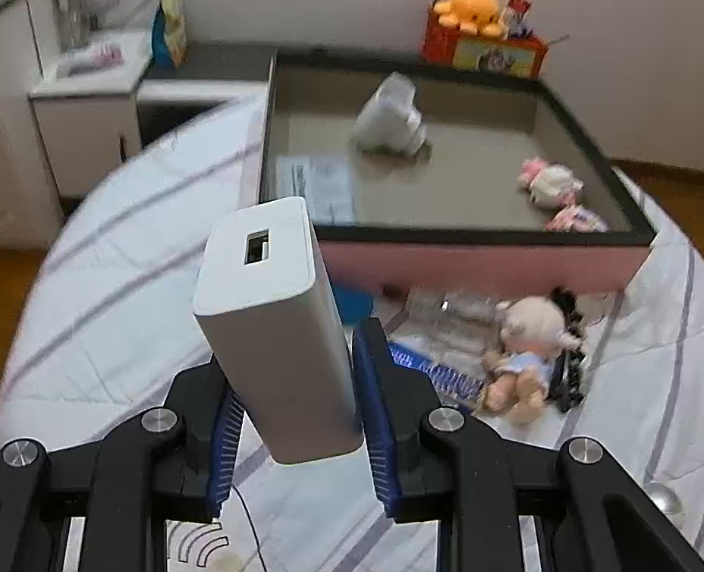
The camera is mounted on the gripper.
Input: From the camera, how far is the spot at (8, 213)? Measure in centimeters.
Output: 101.3 centimeters
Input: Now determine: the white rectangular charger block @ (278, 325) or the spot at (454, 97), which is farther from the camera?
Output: The spot at (454, 97)
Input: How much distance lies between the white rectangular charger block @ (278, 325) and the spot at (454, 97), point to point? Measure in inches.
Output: 16.5 inches
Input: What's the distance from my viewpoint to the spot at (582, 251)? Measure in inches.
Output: 11.3 inches
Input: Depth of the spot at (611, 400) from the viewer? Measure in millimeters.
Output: 263 millimeters
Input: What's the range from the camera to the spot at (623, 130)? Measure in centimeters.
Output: 164.2 centimeters
